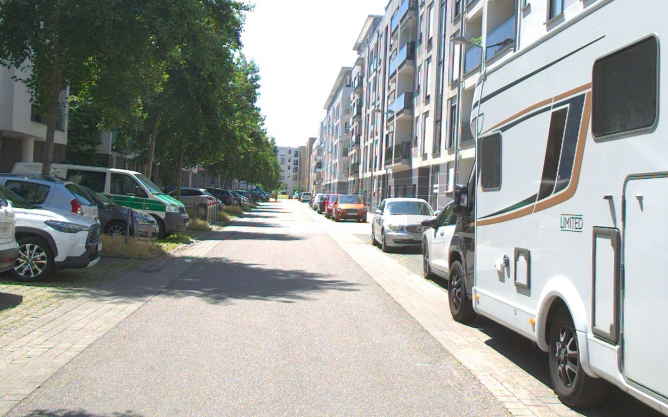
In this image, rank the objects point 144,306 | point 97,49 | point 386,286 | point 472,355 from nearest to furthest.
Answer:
point 472,355 → point 144,306 → point 386,286 → point 97,49

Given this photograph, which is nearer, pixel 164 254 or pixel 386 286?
pixel 386 286

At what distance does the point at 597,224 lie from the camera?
206 inches

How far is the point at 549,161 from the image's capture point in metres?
6.15

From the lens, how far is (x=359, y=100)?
78045 mm

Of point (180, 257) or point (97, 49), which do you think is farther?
point (97, 49)

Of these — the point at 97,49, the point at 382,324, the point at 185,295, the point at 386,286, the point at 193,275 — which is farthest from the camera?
the point at 97,49

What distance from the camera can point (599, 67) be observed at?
5.17 meters

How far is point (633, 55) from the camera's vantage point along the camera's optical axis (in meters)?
4.76

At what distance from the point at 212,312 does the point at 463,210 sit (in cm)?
334

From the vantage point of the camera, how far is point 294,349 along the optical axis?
7.41 meters

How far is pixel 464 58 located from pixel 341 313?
81.5 feet

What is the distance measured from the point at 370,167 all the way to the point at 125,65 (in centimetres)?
4881

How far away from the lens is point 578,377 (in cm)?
566

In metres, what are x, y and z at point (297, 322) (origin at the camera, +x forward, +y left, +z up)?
(9.01, 0.43, -1.28)

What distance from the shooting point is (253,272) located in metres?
14.6

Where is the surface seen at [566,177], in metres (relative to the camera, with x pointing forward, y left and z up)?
(5.63, -1.72, 0.22)

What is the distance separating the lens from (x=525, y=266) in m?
6.64

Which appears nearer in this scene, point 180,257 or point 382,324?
point 382,324

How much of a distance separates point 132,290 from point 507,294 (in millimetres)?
6500

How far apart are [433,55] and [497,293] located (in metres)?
33.4

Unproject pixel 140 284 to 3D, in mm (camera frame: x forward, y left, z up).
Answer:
(12396, 3158, -1190)

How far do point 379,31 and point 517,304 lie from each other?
5963 cm
